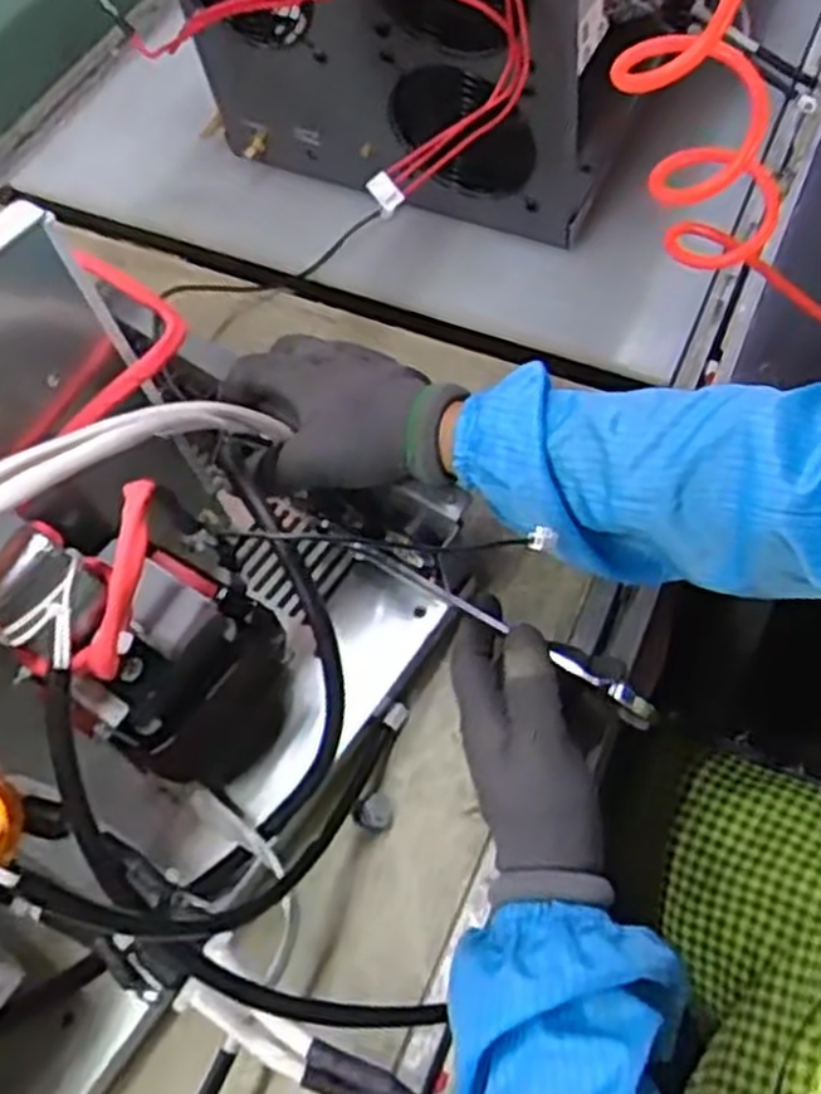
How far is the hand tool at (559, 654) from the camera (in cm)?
51.8
